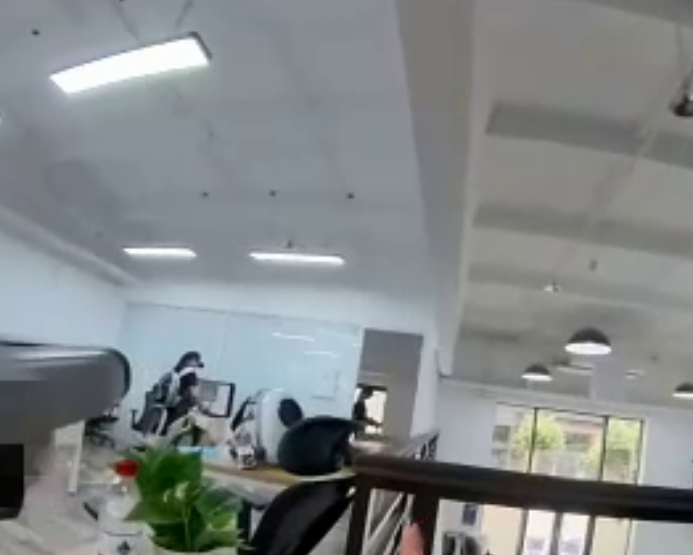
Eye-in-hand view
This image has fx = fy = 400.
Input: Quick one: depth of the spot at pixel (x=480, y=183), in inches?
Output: ~162.6 in
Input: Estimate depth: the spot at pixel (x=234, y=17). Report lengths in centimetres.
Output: ~288.3 cm
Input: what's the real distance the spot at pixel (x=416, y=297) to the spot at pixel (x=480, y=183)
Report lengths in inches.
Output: ~82.7 in
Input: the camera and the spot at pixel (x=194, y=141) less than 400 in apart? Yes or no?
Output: yes
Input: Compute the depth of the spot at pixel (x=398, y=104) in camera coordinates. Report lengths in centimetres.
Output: ~345.6 cm
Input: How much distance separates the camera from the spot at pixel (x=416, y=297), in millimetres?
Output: ~5747 mm
